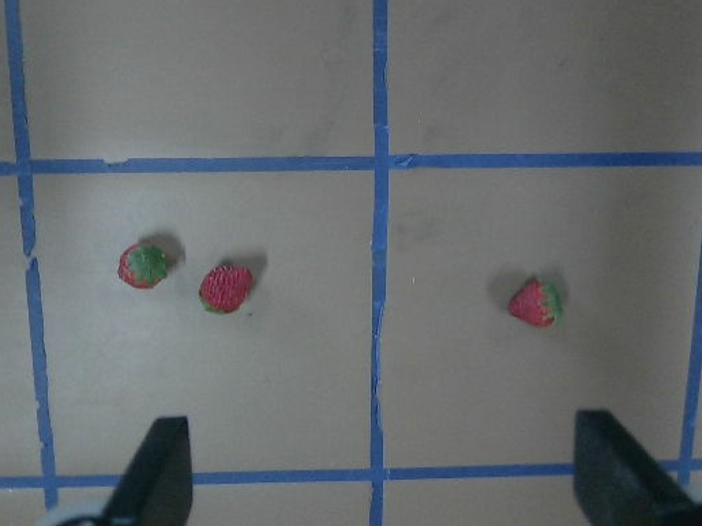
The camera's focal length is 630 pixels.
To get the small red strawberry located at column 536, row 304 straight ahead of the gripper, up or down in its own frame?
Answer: Down.
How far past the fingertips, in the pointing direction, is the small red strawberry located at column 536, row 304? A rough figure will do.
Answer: Approximately 27 cm.
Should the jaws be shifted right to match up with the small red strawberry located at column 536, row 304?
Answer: Yep.
